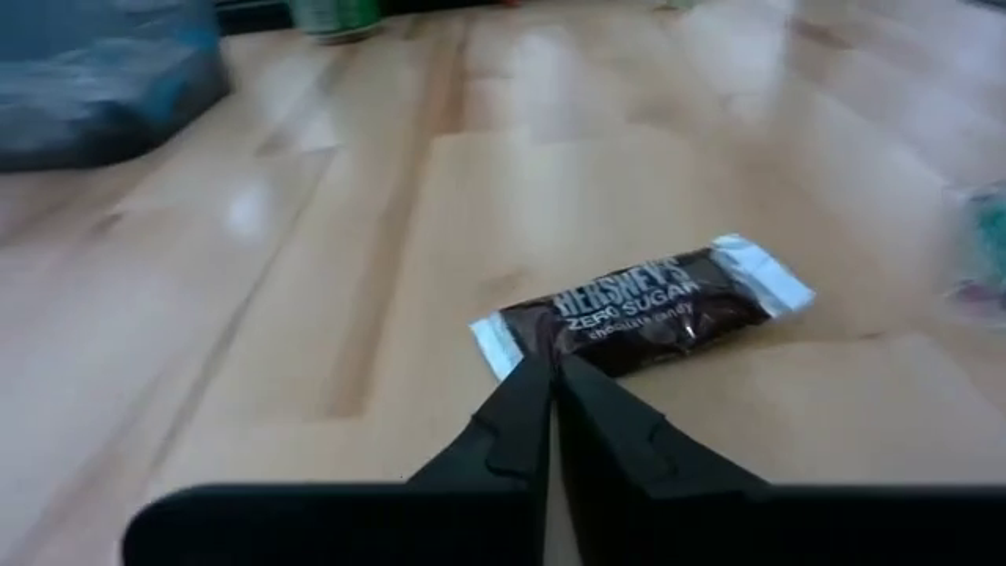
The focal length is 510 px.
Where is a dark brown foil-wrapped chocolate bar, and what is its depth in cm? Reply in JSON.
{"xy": [665, 305], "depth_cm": 11.8}
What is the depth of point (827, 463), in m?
0.092
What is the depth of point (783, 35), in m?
0.271
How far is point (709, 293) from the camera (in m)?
0.119
